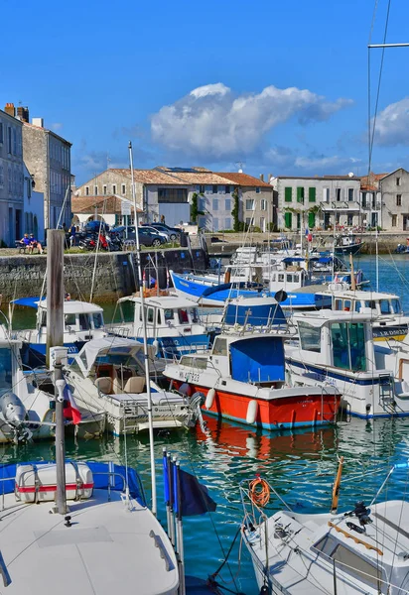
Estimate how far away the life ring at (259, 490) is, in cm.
1147.3
